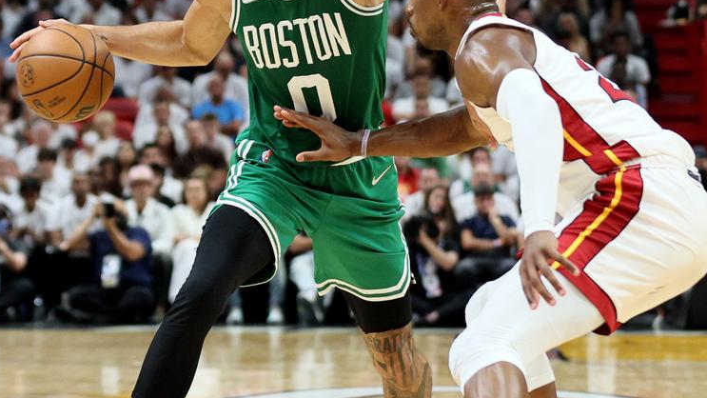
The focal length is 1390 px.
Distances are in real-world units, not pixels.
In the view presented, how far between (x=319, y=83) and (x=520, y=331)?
1.48m

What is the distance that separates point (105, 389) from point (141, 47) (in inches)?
122

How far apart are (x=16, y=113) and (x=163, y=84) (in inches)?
61.5

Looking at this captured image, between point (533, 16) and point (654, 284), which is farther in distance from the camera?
point (533, 16)

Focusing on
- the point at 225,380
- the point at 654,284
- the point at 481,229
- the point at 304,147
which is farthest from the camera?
the point at 481,229

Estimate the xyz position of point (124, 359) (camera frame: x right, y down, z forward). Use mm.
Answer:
(-1470, 1027, 9010)

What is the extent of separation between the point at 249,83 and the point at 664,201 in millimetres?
1839

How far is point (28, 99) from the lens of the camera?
4744 millimetres

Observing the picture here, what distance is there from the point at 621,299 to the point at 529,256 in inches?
12.5

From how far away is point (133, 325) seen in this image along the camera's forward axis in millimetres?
11666

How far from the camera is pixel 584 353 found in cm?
897

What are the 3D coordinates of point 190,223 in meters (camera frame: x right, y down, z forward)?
(-1.37, 0.20, 11.75)

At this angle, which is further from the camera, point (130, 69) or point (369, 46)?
point (130, 69)

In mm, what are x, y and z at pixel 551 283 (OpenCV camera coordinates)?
(484, 206, 3414)

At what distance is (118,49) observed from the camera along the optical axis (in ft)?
16.0

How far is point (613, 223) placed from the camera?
360 centimetres

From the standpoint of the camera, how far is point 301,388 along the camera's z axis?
734 cm

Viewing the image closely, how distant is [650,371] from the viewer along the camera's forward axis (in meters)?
8.07

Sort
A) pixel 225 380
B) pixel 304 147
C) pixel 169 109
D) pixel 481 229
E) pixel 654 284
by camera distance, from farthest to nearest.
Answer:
pixel 169 109 > pixel 481 229 > pixel 225 380 > pixel 304 147 > pixel 654 284

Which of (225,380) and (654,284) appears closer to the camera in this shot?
(654,284)

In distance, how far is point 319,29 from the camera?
461 cm

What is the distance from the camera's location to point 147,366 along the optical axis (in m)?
4.13

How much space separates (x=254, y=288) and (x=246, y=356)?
2.47 metres
